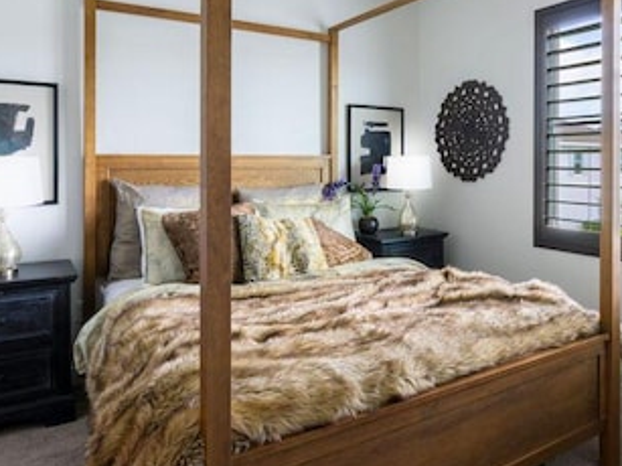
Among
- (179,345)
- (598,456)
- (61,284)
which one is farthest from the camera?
(61,284)

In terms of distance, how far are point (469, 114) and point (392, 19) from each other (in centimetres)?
105

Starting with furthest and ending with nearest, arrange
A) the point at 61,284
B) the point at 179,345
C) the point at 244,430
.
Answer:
the point at 61,284 → the point at 179,345 → the point at 244,430

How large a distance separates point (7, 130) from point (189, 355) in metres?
2.06

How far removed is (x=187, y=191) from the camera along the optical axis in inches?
134

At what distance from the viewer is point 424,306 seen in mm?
2389

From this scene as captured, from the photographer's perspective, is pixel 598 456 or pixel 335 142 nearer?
pixel 598 456

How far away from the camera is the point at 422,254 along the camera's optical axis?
4047mm

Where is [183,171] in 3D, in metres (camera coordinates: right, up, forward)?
(-0.78, 0.40, 3.65)

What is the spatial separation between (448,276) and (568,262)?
111cm

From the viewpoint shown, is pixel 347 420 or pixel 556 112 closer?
pixel 347 420

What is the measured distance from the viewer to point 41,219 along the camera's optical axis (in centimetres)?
337

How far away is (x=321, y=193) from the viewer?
3.87 m

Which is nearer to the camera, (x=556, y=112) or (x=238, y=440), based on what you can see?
(x=238, y=440)

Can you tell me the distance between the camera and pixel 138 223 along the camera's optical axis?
10.6 feet

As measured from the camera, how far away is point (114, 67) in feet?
11.3

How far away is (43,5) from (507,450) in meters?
3.21

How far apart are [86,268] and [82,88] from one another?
1.01 meters

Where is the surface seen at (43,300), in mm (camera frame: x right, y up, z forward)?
(-1245, -297, 2942)

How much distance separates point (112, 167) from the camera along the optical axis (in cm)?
344

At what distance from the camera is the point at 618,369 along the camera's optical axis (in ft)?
7.65

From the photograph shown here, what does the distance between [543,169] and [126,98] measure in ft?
8.68

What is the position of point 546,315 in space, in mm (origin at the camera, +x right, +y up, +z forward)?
(939, -319, 2230)
